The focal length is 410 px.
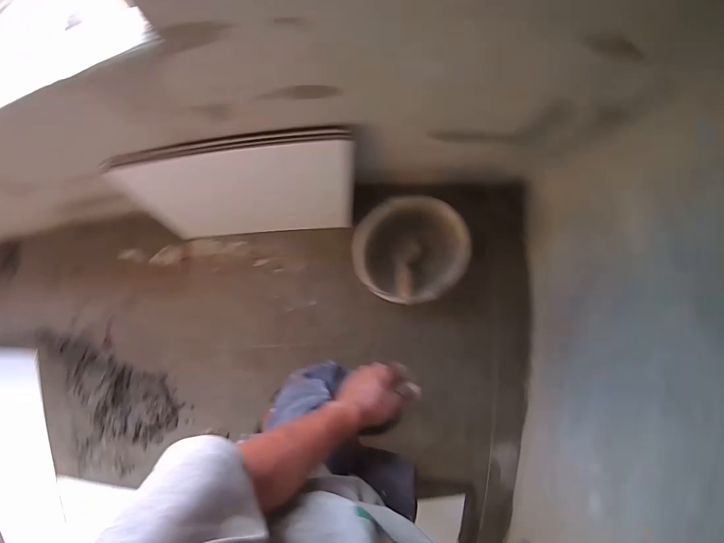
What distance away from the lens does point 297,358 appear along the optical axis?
4.139 ft

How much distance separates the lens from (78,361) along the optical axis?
1148 mm

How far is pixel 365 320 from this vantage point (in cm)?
128.1

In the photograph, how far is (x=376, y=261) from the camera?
105.1 cm

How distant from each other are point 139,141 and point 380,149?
53.5 centimetres

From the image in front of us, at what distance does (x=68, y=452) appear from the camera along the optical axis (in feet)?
3.65

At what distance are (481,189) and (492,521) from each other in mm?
1094

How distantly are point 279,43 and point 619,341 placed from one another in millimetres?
800

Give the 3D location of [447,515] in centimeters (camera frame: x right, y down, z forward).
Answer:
(33.1, 80.3, 118.0)

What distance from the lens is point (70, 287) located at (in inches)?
46.97

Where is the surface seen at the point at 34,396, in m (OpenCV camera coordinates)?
(-1.233, 0.458, 1.116)

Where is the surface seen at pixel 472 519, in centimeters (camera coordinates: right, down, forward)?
(42.9, 82.4, 118.3)

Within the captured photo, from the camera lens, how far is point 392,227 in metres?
1.04

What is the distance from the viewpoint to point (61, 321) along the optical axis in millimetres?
1164

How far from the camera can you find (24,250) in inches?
45.72

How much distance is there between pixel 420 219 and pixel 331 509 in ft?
2.69
